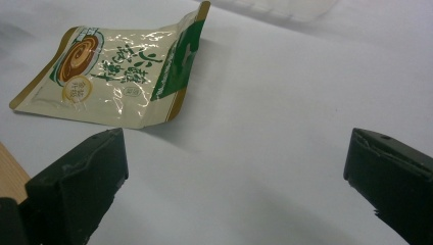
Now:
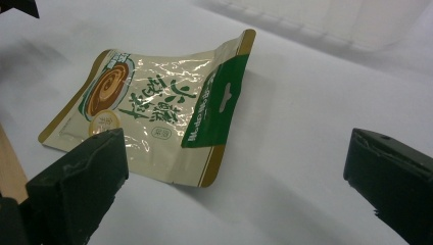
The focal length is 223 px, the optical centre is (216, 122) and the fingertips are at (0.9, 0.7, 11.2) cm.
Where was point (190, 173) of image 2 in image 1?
[158, 115]
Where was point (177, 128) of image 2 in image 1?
[146, 86]
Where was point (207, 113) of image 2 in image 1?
[172, 70]
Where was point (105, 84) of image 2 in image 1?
[76, 53]
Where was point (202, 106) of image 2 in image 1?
[168, 67]
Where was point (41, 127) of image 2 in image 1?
[11, 96]
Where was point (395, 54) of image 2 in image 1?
[325, 23]
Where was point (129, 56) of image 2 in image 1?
[97, 30]
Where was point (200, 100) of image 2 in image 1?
[166, 63]
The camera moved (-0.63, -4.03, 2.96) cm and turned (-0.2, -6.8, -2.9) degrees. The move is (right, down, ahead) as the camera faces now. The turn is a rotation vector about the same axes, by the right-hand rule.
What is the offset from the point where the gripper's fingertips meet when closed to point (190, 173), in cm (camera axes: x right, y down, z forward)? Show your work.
Same point in image 1: (158, 115)
Lens distortion: small
Corrected for the turn = (158, 115) rotated by (0.2, 6.8, 2.9) degrees = (186, 112)
Disparity in y = 112 - 173 = -61 px
Pixels from centre = 112 - 122 = -10 px
Depth = (focal length * move down - pixels from centre * move ahead) / disparity = (223 * (-4.03) - (-10) * 2.96) / (-61) = (-898.69 - (-29.6)) / (-61) = -869.09 / (-61) = 14.2 cm
Right of the camera = (x - centre x) * depth / focal length = (190 - 216) * 14.2 / 223 = -1.7 cm
Down from the camera = (y - centre y) * depth / focal length = (173 - 122) * 14.2 / 223 = 3.2 cm
From the fingertips = (right, down, depth) - fingertips = (-1.7, 3.2, 14.2) - (0.9, 0.7, 11.2) = (-2.6, 2.5, 3.0) cm
If I closed now, would that point be between the fingertips? no
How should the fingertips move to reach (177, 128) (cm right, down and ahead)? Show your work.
Same point in image 1: (146, 86)
Lens distortion: small
Corrected for the turn = (146, 86) rotated by (0.2, 6.8, 2.9) degrees = (176, 84)
Disparity in y = 84 - 128 = -44 px
Pixels from centre = 84 - 122 = -38 px
Depth = (focal length * move down - pixels from centre * move ahead) / disparity = (223 * (-4.03) - (-38) * 2.96) / (-44) = (-898.69 - (-112.48)) / (-44) = -786.21 / (-44) = 17.9 cm
Right of the camera = (x - centre x) * depth / focal length = (177 - 216) * 17.9 / 223 = -3.1 cm
Down from the camera = (y - centre y) * depth / focal length = (128 - 122) * 17.9 / 223 = 0.5 cm
From the fingertips = (right, down, depth) - fingertips = (-3.1, 0.5, 17.9) - (0.9, 0.7, 11.2) = (-4.0, -0.2, 6.7) cm
If I closed now, would that point be between the fingertips? no
